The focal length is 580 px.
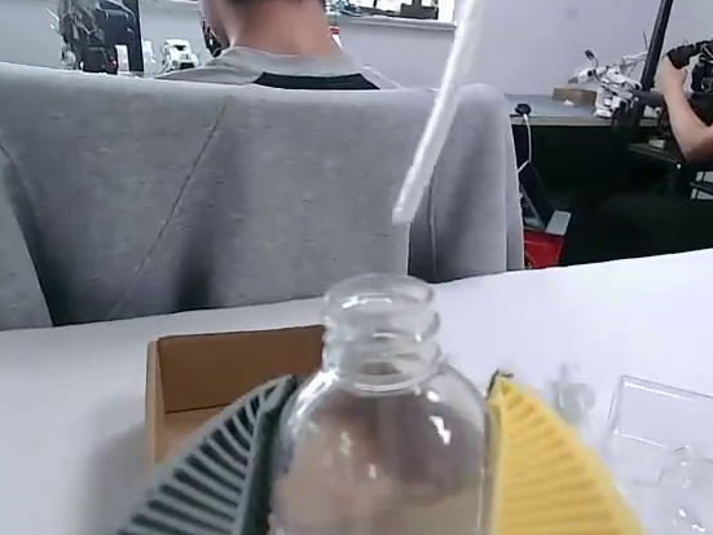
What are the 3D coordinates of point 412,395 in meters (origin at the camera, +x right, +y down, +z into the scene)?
(0.010, 0.023, 0.106)

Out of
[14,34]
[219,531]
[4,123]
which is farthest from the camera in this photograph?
[14,34]

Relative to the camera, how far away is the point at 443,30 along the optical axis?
113.59 inches

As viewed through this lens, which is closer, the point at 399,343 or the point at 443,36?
the point at 399,343

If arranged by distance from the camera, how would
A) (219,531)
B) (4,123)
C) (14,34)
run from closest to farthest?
(219,531)
(4,123)
(14,34)

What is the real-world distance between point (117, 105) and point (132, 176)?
0.181 feet

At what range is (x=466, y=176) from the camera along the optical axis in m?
0.582

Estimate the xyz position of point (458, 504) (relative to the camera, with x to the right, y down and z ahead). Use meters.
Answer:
(0.019, 0.043, 0.106)

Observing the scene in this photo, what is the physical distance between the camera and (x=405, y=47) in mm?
2856

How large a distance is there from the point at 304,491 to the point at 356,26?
9.538 feet

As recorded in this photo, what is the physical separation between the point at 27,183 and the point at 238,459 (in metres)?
0.430

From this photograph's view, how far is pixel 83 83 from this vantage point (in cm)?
43.5

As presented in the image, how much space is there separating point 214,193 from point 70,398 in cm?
19.2

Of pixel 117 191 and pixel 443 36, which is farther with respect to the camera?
pixel 443 36

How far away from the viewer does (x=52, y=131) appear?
0.436 meters

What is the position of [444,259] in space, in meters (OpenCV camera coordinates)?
(0.097, -0.009, 0.640)

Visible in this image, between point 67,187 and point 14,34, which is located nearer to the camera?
point 67,187

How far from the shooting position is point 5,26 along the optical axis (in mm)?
2202

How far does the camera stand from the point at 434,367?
10.9 cm

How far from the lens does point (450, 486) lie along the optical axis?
10.5 cm

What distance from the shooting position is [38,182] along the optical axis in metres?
0.448

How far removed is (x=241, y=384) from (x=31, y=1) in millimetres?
2382

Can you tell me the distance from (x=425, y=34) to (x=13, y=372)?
2776mm
